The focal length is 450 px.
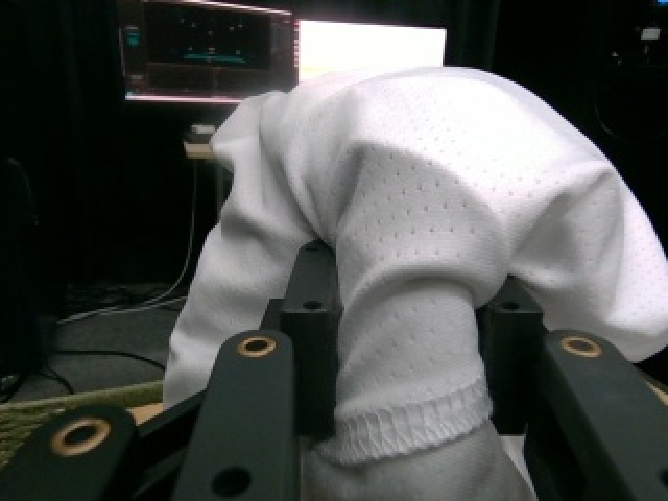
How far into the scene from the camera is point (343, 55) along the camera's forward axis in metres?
1.743

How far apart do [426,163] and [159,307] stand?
6.637 ft

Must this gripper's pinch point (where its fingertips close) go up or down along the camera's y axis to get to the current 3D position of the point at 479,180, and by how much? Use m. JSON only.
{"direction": "up", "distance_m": 0.020}

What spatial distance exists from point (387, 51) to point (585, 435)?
1.882m

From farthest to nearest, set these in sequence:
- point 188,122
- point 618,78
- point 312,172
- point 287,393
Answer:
point 188,122 > point 618,78 > point 312,172 > point 287,393

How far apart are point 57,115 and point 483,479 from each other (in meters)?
1.961

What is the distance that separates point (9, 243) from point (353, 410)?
1372 mm

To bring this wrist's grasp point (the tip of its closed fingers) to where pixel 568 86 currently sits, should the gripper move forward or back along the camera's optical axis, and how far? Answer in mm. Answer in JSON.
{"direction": "forward", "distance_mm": 1261}

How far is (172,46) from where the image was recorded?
153.8 cm

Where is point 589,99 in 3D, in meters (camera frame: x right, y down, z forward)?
(0.760, -0.449, 1.317)

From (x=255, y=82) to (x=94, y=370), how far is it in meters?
1.153

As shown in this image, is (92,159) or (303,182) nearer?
(303,182)

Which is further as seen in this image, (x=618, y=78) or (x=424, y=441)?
(x=618, y=78)

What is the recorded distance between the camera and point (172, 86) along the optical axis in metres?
1.579

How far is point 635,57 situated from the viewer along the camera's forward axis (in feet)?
4.133

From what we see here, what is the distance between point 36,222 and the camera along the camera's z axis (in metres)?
1.403

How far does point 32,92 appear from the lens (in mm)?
1468

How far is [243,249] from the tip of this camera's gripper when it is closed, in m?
0.038

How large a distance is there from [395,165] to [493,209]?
1.9 cm

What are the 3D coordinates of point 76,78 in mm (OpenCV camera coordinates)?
(-936, -626, 1664)

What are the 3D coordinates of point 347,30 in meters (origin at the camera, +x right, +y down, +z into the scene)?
(0.052, -0.834, 1.712)

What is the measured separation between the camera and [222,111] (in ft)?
5.544

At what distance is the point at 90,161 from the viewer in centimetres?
178.5

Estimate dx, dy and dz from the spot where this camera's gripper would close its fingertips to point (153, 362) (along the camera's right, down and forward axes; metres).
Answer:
(-0.634, 0.378, 1.461)

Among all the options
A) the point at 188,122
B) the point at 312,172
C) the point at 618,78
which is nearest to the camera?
the point at 312,172

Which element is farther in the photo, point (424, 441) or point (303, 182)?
point (303, 182)

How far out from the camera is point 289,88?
174.6 cm
